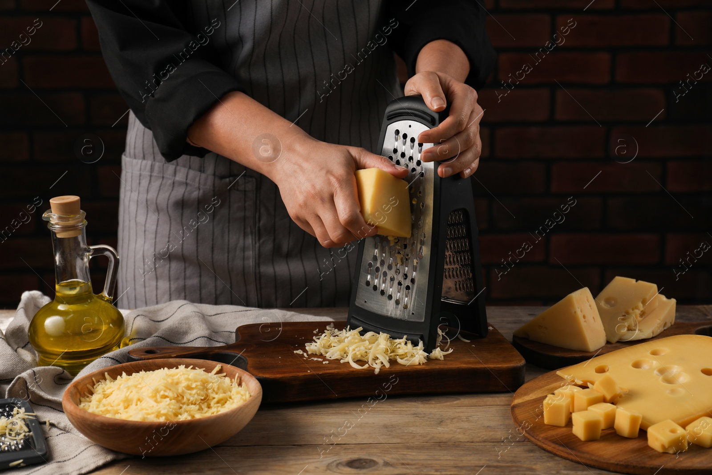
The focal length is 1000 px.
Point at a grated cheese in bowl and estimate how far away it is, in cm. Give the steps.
Position in the image: (164, 395)
Edge pixels: (80, 399), (248, 391)
Size in pixels = sqrt((248 - 80)^2 + (399 - 391)^2) = 168 px
True size: about 14.4 cm
Depth = focal length * true size / size in pixels = 1000 * 14.4 / 168 = 85.7 cm
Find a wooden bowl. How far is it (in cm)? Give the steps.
Position in the image: (160, 431)
Edge pixels: (67, 416), (256, 411)
Size in pixels = sqrt((256 - 67)^2 + (416 - 411)^2) = 189 px
True size: about 15.5 cm
Depth = focal length * true size / size in pixels = 1000 * 15.5 / 189 = 82.0 cm
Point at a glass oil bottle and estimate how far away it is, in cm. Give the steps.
Position in the image: (74, 297)
Edge pixels: (73, 196), (78, 372)
Size in pixels = sqrt((78 - 73)^2 + (372 - 196)^2) = 176 px
True size: about 17.3 cm
Depth = focal length * true size / size in pixels = 1000 * 17.3 / 176 = 98.3 cm
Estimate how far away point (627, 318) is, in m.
1.06
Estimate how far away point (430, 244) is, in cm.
99.6
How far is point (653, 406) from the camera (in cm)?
87.4
